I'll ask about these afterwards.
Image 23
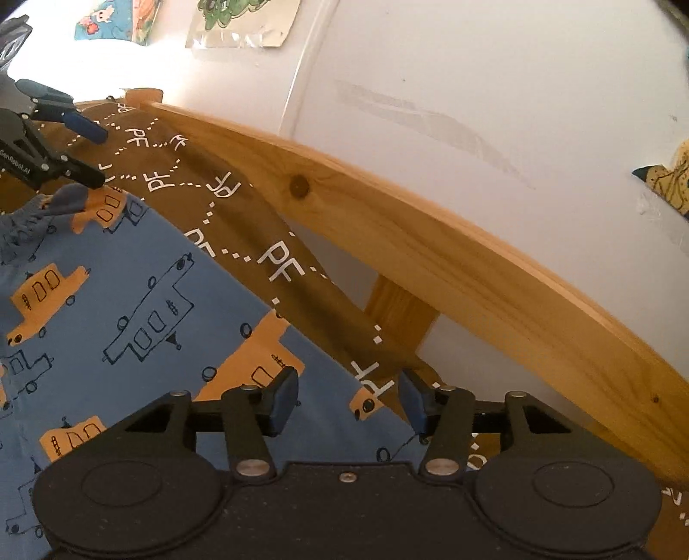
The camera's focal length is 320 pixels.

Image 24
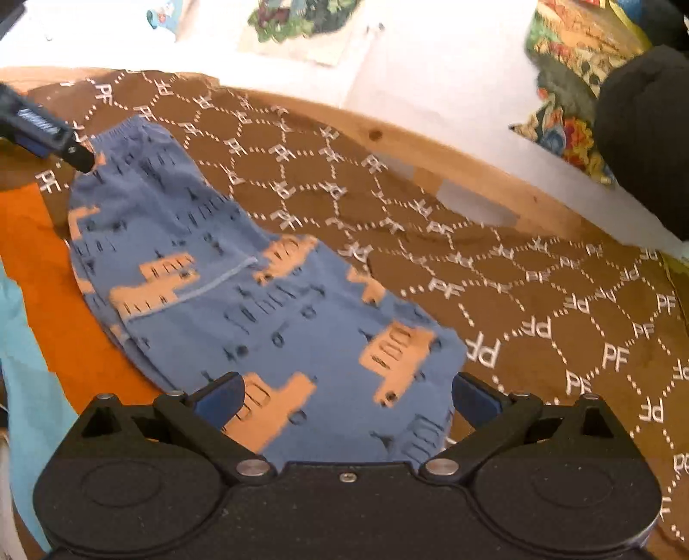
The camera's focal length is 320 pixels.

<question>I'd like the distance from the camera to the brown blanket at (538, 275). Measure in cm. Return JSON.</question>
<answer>{"answer_cm": 35.8}</answer>
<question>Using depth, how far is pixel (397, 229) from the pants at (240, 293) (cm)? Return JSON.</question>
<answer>{"answer_cm": 24.8}</answer>
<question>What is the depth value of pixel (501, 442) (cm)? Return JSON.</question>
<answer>{"answer_cm": 6.4}</answer>
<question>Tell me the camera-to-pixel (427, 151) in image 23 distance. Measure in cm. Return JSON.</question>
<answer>{"answer_cm": 26.8}</answer>
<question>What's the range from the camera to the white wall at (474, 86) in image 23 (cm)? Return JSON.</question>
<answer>{"answer_cm": 22.3}</answer>
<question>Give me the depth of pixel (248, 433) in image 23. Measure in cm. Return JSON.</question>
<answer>{"answer_cm": 6.9}</answer>
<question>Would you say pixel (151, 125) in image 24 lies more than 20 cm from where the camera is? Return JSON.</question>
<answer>{"answer": true}</answer>
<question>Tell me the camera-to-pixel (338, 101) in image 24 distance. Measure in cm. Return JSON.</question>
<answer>{"answer_cm": 54.9}</answer>
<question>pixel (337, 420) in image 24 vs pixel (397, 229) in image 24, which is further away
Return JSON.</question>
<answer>{"answer": "pixel (397, 229) in image 24"}</answer>
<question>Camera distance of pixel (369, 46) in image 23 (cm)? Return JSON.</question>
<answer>{"answer_cm": 25.9}</answer>
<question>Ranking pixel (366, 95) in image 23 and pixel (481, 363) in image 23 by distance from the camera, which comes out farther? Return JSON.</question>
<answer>{"answer": "pixel (366, 95) in image 23"}</answer>
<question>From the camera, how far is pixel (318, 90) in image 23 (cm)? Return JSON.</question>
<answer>{"answer_cm": 31.0}</answer>
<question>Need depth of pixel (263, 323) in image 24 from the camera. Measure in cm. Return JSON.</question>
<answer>{"answer_cm": 22.3}</answer>
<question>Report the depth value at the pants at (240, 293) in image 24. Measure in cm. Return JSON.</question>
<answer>{"answer_cm": 23.8}</answer>
